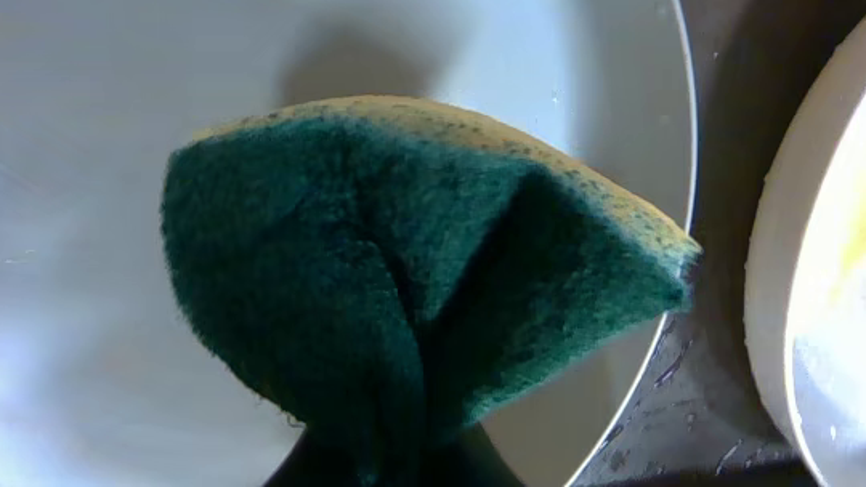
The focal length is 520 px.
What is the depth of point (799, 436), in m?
0.145
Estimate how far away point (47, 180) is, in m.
0.096
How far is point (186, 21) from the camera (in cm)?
9.6
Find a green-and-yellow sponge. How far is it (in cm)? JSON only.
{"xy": [414, 295], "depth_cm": 7.9}
